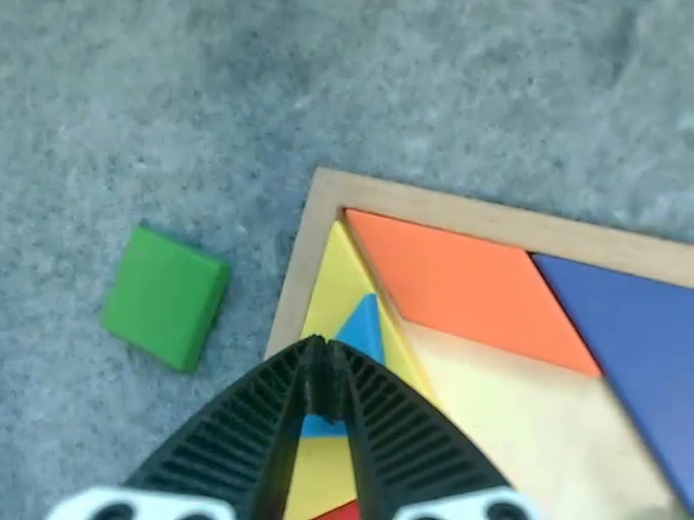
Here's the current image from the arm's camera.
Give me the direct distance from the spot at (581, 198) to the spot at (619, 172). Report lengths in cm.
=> 1.1 cm
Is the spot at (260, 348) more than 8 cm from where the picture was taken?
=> Yes
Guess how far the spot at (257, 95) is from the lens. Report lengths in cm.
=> 15.9 cm
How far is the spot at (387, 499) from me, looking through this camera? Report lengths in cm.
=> 7.8 cm
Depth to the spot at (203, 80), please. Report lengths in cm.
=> 16.6 cm
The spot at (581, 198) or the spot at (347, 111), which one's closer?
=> The spot at (581, 198)
